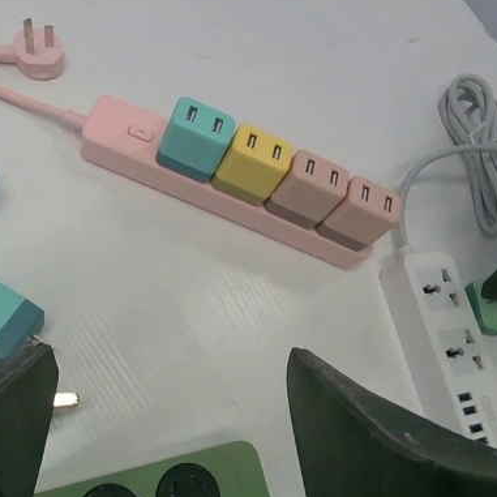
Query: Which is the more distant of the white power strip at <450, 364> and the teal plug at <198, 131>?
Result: white power strip
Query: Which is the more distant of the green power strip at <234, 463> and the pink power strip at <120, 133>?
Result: pink power strip
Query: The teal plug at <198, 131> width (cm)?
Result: 3.9
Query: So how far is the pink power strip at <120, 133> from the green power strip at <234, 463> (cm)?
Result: 23.0
